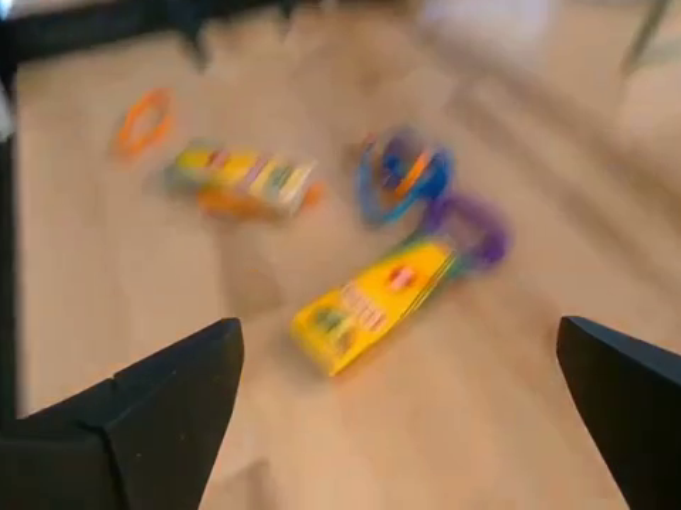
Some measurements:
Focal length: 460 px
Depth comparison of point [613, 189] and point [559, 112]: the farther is point [559, 112].
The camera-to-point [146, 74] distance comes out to 15.9 inches.
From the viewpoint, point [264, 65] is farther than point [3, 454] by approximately 14.1 inches.
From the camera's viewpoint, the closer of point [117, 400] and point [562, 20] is point [117, 400].
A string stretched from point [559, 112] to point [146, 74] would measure 13.6 inches.
